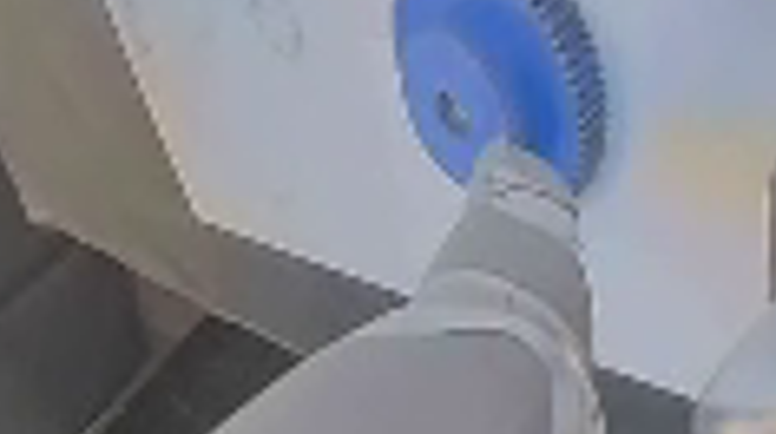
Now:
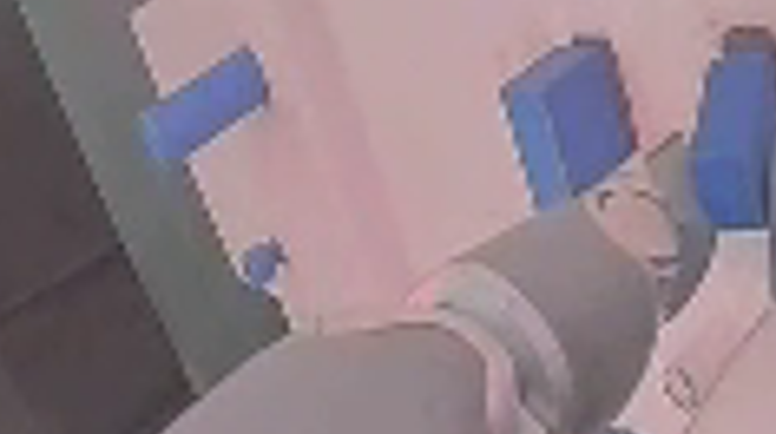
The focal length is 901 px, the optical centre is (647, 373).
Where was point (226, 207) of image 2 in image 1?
out of view
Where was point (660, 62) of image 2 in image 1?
out of view
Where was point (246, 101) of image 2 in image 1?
out of view
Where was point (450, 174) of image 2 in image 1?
out of view
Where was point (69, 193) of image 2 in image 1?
out of view
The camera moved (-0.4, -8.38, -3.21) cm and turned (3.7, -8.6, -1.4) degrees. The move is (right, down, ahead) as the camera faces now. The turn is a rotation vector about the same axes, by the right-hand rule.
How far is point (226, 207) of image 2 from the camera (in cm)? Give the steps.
In image 1: out of view, so can't triangulate
Depth ≈ 33.4 cm
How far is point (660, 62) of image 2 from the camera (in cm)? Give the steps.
In image 1: out of view, so can't triangulate
Depth ≈ 14.9 cm
